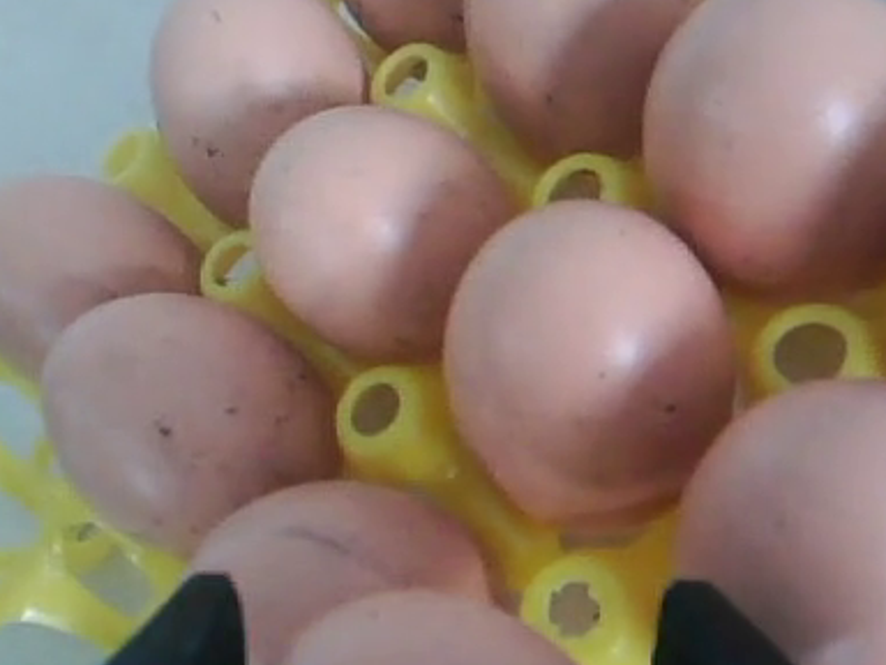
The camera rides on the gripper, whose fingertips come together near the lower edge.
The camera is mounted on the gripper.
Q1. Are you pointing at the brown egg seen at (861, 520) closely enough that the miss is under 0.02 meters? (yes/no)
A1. No.

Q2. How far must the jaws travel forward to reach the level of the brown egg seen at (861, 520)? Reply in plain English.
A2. In the gripper's forward direction, the gap from the tips to the brown egg seen at (861, 520) measures 0.009 meters.

